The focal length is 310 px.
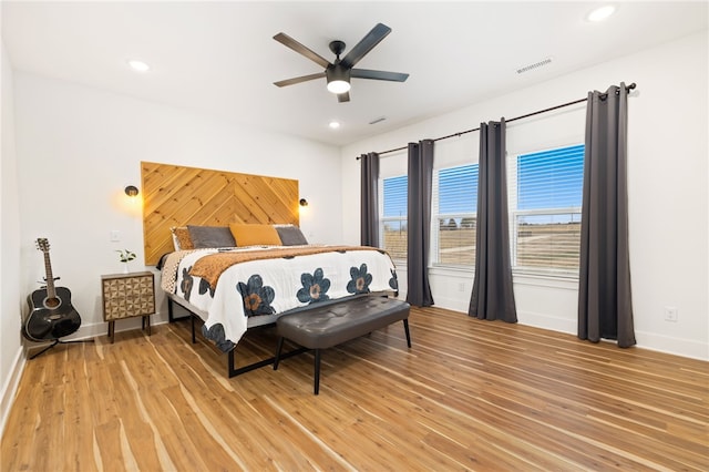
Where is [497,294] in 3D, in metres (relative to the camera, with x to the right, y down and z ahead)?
(1.65, 0.67, 3.52)

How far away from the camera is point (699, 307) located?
245 cm

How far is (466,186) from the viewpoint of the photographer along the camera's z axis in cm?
396

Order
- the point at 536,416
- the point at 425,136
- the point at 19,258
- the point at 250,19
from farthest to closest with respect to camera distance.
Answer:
the point at 425,136, the point at 19,258, the point at 250,19, the point at 536,416

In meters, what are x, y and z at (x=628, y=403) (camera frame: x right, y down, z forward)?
(1.65, 1.01, 1.84)

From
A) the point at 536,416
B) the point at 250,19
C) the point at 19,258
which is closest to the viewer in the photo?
the point at 536,416

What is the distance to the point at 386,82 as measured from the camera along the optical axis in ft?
10.3

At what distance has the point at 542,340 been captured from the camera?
2883 mm

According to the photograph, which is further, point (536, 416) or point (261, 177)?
point (261, 177)

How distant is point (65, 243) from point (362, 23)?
3.45m

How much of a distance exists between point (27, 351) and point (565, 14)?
508cm

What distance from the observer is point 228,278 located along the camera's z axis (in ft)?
7.16

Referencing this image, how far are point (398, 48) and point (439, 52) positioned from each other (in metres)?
0.37

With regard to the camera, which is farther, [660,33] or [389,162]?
[389,162]

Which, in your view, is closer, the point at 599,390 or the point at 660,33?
the point at 599,390

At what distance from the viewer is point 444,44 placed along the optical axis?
2.52m

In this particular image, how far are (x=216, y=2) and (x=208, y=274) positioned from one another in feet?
6.10

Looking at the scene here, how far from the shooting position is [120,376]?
89.8 inches

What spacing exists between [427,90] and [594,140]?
1668mm

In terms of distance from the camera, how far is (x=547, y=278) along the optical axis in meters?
3.23

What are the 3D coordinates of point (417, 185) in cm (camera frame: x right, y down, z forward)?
(87, -70, 429)

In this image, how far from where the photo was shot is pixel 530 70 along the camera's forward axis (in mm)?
2961

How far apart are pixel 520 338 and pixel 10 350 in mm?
4079
